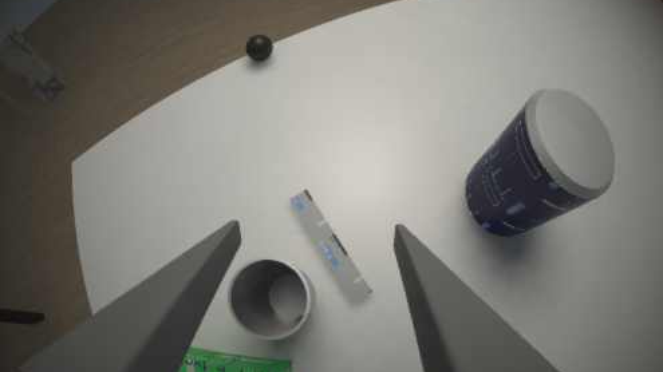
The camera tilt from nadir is 21 deg.
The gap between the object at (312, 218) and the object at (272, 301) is 1.8 cm.
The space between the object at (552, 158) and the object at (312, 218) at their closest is 10.0 cm.
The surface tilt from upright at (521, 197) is 0 deg.
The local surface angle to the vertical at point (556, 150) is 89 deg.
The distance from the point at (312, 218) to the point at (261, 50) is 18.0 cm.
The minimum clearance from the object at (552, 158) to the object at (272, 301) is 13.3 cm.
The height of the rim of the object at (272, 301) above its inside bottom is 6.5 cm.
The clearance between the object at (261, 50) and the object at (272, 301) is 21.0 cm.
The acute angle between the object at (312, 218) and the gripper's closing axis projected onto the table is 57 deg.
